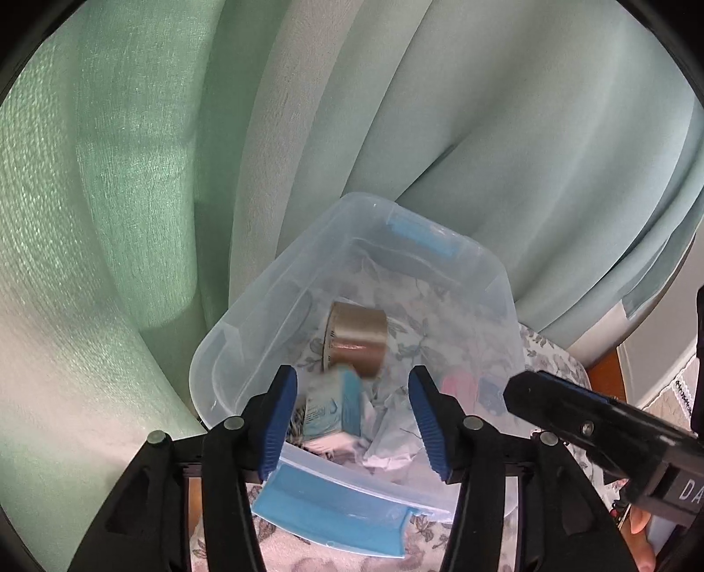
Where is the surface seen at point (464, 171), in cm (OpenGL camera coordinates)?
(15.7, 17.9, -31.6)

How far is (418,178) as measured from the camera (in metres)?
0.350

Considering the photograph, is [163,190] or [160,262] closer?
[163,190]

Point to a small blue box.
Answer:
(335, 404)

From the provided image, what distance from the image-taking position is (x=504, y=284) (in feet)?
0.895

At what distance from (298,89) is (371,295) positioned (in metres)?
0.280

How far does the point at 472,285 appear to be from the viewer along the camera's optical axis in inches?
13.06

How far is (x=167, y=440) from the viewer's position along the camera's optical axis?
0.063 metres

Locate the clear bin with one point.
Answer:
[281, 282]

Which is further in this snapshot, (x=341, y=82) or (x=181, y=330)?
(x=181, y=330)

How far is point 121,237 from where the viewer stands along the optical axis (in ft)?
0.453

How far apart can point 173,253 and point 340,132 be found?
176 millimetres

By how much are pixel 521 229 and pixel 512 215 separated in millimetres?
27

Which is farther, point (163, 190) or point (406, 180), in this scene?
point (406, 180)

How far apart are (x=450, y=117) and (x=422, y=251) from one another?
18.0cm

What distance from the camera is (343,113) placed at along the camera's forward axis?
185mm

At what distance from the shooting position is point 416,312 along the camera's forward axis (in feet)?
1.229

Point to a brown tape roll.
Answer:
(356, 341)

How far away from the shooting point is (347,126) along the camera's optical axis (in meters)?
0.198

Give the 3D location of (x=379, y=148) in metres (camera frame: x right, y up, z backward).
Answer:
(0.035, 0.185, -0.285)
